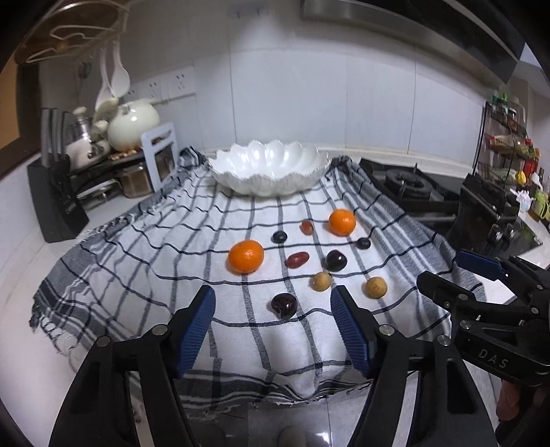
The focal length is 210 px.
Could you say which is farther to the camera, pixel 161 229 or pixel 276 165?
pixel 276 165

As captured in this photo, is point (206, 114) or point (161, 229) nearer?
point (161, 229)

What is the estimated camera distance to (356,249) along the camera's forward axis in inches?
11.86

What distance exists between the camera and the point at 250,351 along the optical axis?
186 millimetres

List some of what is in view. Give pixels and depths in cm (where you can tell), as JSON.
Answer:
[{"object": "red date", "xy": [296, 260], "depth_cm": 27.4}, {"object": "white scalloped bowl", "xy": [272, 169], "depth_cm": 55.1}, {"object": "spice rack", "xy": [509, 148]}, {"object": "black knife block", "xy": [55, 203]}, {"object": "cream teapot", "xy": [134, 126], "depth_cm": 39.4}, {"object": "checked cloth", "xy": [165, 261], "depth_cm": 29.0}]

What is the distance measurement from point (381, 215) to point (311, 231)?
138 mm

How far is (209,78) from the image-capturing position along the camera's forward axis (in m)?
0.46

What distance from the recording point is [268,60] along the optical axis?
1.435 ft

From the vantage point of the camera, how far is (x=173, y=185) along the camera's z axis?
0.48 metres

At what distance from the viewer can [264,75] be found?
468mm

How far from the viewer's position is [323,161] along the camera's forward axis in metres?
0.47

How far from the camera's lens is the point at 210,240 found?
12.88 inches

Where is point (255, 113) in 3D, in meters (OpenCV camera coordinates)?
(-0.048, -0.346, 0.539)

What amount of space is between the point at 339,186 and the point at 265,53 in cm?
42.5

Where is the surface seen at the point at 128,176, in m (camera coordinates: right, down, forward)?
(-0.370, -0.147, 0.439)

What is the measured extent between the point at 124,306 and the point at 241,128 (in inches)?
21.43

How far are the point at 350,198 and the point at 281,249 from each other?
188 mm

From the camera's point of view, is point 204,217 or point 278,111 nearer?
point 204,217
